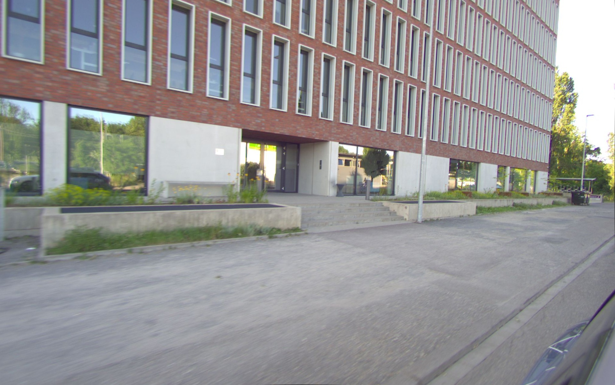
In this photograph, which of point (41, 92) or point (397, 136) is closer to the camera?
point (41, 92)

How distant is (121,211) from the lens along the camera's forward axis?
624cm

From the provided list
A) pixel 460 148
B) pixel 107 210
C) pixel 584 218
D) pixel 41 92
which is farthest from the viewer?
pixel 460 148

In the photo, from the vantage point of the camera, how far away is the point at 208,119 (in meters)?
11.7

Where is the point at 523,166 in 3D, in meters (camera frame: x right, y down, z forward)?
(18.14, -1.73, 26.22)

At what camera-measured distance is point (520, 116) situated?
2927 cm

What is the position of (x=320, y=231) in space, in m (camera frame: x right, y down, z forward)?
(0.47, 1.12, 8.63)

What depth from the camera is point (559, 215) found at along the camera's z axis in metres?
16.3

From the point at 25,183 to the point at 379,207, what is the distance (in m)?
11.3

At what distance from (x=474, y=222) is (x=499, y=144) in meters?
18.3

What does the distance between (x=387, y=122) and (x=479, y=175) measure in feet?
39.8

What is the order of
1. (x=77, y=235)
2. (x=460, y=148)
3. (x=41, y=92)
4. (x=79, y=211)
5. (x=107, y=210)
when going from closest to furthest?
1. (x=77, y=235)
2. (x=79, y=211)
3. (x=107, y=210)
4. (x=41, y=92)
5. (x=460, y=148)

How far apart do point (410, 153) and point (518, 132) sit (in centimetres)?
1664

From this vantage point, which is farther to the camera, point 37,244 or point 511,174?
point 511,174

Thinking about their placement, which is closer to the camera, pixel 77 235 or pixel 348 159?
pixel 77 235

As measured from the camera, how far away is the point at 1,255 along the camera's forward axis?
4949 millimetres

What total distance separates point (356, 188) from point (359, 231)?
11532mm

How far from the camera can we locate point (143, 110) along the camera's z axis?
34.0ft

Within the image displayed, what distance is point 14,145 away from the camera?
28.6ft

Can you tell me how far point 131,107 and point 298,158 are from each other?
8.84 m

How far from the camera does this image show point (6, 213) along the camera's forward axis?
6272 mm

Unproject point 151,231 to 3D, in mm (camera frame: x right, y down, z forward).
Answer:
(-3083, 831, 6442)

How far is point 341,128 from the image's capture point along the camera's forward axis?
51.7 feet
